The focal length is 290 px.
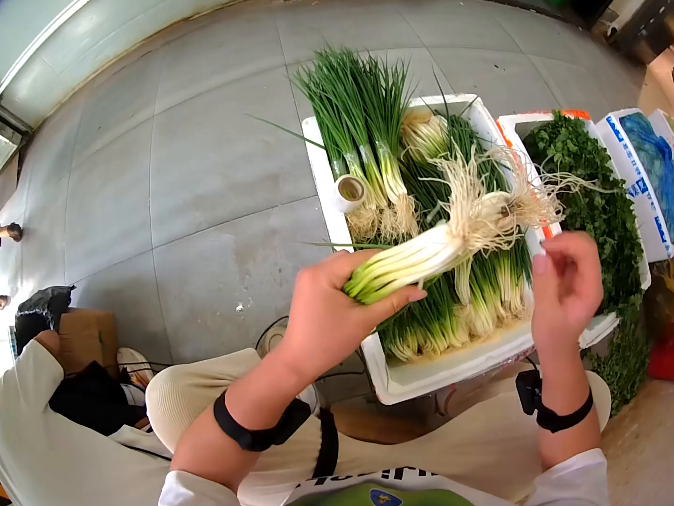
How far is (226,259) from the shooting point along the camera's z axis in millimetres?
823

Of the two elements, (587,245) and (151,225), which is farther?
(151,225)

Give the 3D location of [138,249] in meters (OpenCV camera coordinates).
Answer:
(-0.685, -0.019, 0.816)

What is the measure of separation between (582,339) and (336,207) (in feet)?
2.08

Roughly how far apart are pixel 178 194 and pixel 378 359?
2.704ft

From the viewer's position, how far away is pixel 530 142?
2.148 ft

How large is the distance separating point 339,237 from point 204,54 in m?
1.16

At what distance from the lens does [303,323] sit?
230mm

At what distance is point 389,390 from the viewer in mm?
462

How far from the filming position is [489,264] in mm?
574

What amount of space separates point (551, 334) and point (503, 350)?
33.6cm

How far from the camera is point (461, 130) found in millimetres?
564

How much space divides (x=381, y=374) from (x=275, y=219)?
54.9cm

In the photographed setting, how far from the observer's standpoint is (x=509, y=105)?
0.90 m

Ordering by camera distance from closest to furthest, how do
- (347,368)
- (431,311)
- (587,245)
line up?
(587,245)
(431,311)
(347,368)

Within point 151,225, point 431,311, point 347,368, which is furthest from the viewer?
point 151,225

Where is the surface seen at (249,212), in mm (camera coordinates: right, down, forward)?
(-269, -125, 850)

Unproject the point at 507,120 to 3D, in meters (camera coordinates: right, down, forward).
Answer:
(0.405, -0.326, 0.553)

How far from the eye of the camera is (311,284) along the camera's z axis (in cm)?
22.9

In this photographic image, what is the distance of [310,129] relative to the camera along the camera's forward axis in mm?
559

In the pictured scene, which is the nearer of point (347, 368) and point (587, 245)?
point (587, 245)

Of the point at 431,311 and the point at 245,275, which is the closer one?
the point at 431,311

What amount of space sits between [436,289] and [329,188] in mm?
281
